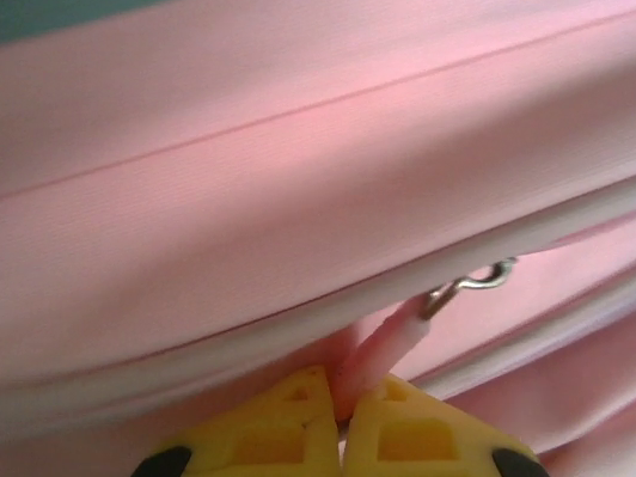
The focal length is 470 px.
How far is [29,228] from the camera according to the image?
0.221 ft

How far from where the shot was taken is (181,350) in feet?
0.260

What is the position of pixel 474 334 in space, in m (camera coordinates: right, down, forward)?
(0.036, 0.022, 0.108)

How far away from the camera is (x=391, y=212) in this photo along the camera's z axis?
7.8cm

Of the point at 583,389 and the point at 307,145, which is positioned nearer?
the point at 307,145

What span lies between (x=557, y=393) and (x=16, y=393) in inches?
4.75

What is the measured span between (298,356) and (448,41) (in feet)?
0.199

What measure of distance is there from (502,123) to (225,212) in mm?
49

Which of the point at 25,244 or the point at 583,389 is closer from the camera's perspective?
the point at 25,244

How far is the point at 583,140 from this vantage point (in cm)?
8.2

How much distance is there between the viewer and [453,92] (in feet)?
0.250

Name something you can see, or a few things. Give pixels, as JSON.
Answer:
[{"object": "small metal link", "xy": [474, 285]}]

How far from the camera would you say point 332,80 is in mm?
68

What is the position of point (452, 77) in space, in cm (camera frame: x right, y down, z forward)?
(2.2, -2.6, 7.5)

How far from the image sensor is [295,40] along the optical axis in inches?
2.54

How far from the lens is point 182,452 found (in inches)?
2.53

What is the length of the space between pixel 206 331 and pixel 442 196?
4.5 centimetres

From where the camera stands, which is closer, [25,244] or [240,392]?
[25,244]
